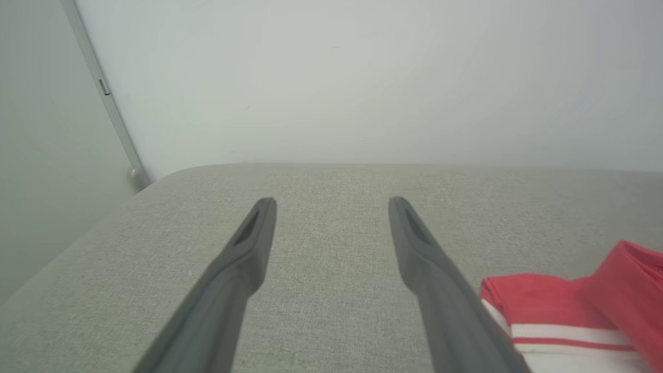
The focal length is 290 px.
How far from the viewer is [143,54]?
2.064ft

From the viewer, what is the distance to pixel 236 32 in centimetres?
57.3

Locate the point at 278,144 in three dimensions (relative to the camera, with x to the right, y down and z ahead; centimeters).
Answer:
(-12.5, -10.1, 69.1)

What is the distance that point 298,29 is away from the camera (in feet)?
1.804

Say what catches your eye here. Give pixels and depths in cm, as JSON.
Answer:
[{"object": "garment", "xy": [641, 311], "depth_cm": 13.3}]

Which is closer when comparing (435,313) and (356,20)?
(435,313)

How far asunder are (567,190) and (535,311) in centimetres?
24.7

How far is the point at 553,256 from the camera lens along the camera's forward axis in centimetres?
24.7

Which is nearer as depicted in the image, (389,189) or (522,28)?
(389,189)

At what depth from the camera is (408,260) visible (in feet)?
0.264

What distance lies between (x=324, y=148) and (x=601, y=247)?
0.523 metres

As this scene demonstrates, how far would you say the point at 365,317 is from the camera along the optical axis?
0.703 ft

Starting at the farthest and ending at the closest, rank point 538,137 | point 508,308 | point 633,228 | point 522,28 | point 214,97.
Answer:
1. point 214,97
2. point 538,137
3. point 522,28
4. point 633,228
5. point 508,308

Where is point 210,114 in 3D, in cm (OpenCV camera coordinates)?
(-28.5, -17.1, 68.1)

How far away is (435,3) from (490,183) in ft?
1.122

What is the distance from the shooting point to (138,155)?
785mm

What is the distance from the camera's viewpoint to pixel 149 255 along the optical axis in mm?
298

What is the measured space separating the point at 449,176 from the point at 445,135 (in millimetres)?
243
